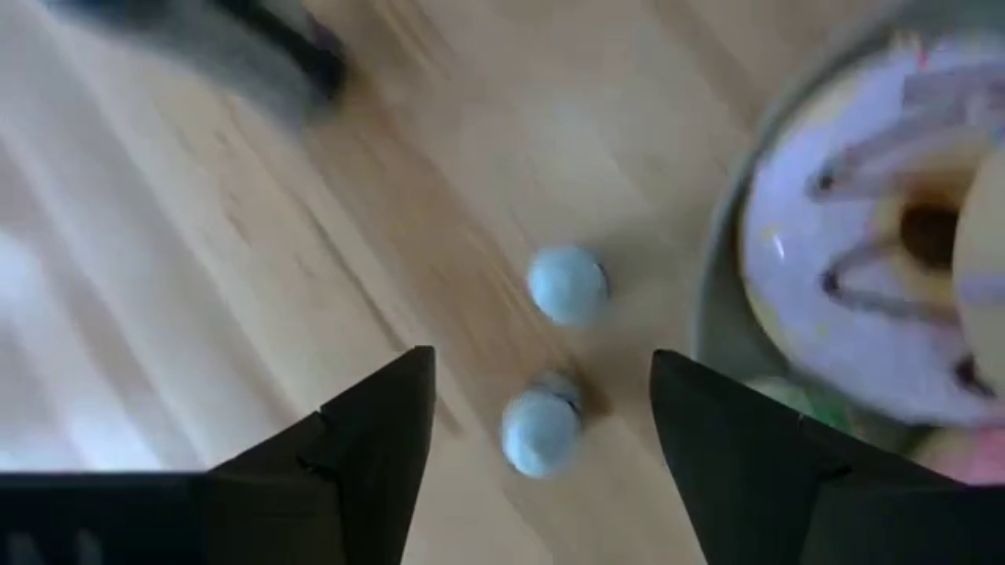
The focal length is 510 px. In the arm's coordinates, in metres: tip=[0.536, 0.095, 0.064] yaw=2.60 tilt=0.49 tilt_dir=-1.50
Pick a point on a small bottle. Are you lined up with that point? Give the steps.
Small bottle: at (542, 421)
Where the gripper would land: (587, 356)
Error right in the picture ≈ -0.005 m
Error up in the picture ≈ -0.011 m
Picture right, in the arm's axes = (cos(yaw), sin(yaw)) = (cos(2.60), sin(2.60)) = (-0.857, 0.516)
Picture up, in the arm's axes = (-sin(yaw), cos(yaw)) = (-0.516, -0.857)
Move = error right * picture right + error up * picture up = -0.005 * (-0.857, 0.516) + (-0.011) * (-0.516, -0.857) = (0.010, 0.007) m
New position = tip + move = (0.536, 0.095) + (0.010, 0.007) = (0.546, 0.102) m
Length of the move = sqrt(0.010^2 + 0.007^2) = 0.012 m
Lined up (within 0.02 m)? 0.012 < 0.02, so yes
